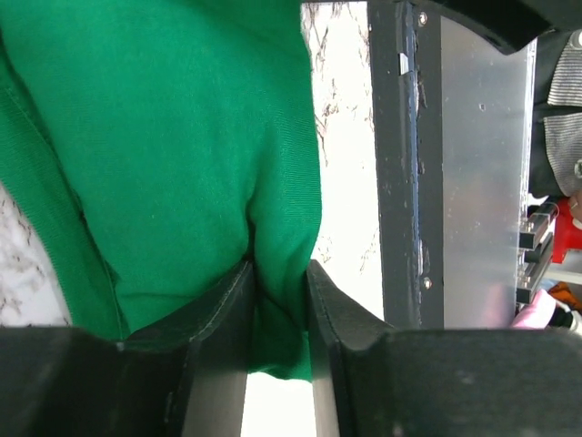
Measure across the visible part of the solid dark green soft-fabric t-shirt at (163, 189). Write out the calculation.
Physical size ≈ 9.9 cm
Edge pixels: (8, 189), (319, 189)
Size in pixels = 319 - 8 = 311 px
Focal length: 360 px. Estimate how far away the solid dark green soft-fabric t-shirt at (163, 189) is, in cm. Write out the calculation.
Depth = focal length * physical size / size in pixels = 360 * 9.9 / 311 = 11.5 cm
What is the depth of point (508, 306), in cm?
68.5
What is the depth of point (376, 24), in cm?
25.5
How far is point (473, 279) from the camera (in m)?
0.48
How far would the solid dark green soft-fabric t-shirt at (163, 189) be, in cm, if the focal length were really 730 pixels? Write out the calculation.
Depth = focal length * physical size / size in pixels = 730 * 9.9 / 311 = 23.2 cm
